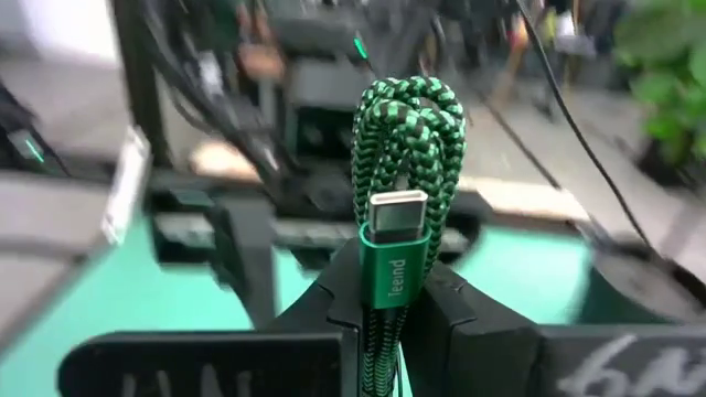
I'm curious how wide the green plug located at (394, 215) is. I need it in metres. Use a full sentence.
The green plug located at (394, 215) has a width of 0.013 metres.
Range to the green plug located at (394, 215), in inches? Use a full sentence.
Seen from the camera, the green plug located at (394, 215) lies at a depth of 2.6 inches.
